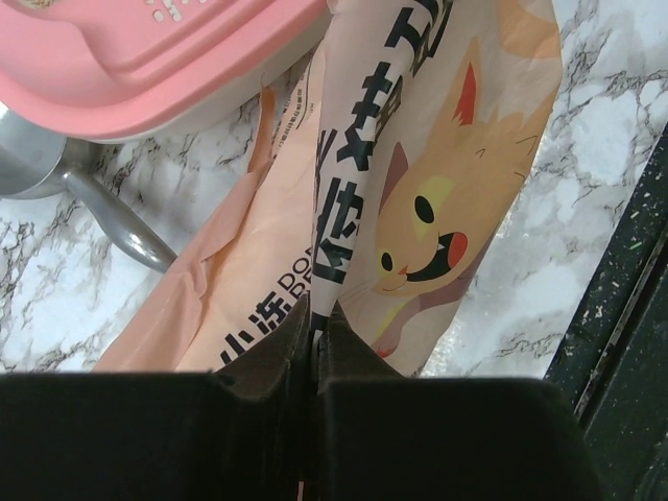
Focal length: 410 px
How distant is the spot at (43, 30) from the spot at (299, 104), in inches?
4.2 in

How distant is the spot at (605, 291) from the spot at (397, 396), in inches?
11.5 in

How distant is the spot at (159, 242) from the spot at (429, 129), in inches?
6.4 in

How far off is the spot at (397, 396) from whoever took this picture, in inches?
1.3 in

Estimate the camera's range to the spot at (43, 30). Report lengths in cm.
16.3 cm

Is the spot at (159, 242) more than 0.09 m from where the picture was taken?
Yes

